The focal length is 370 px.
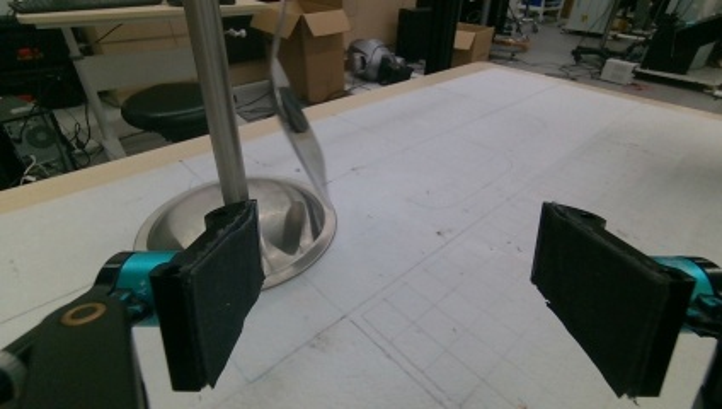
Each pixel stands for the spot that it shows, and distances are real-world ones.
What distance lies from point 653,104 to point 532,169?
34.6 cm

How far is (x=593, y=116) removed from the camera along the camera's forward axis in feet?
1.67

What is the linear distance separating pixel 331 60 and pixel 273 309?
224.1cm

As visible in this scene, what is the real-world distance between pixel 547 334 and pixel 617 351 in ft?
0.54

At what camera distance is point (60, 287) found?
0.768 feet

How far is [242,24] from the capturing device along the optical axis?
2260 millimetres

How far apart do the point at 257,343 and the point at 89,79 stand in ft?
6.19

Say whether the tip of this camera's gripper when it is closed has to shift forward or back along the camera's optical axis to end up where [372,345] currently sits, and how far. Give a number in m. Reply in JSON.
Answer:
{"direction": "forward", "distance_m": 0.092}

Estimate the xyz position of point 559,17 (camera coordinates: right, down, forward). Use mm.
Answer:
(2338, -2205, 4331)

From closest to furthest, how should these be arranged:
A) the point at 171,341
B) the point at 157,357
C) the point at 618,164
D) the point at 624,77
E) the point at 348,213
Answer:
the point at 171,341 < the point at 157,357 < the point at 348,213 < the point at 618,164 < the point at 624,77

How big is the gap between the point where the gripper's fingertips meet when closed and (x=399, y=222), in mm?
187

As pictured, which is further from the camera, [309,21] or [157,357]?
[309,21]

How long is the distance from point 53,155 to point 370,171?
1.48m

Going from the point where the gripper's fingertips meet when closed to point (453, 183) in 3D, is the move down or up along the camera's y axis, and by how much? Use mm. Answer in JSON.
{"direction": "up", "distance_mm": 28}

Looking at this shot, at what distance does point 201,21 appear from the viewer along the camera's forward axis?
0.21 meters

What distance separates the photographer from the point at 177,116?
3.437 feet

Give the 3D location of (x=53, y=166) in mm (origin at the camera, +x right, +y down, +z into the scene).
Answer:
(-1123, -141, 1337)

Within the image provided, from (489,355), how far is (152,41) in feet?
7.70

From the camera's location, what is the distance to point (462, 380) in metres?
0.19

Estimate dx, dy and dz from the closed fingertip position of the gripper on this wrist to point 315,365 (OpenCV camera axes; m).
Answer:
(-0.034, 0.077, 0.081)

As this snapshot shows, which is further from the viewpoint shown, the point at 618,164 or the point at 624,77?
the point at 624,77

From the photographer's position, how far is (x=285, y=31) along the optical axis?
6.841 ft

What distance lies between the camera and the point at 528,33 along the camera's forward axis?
4079mm

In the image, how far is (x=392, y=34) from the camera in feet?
9.99

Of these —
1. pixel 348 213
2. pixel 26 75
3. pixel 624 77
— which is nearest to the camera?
pixel 348 213

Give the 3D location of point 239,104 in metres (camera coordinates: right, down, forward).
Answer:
(-0.777, -0.636, 2.349)

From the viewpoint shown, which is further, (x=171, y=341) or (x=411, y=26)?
(x=411, y=26)
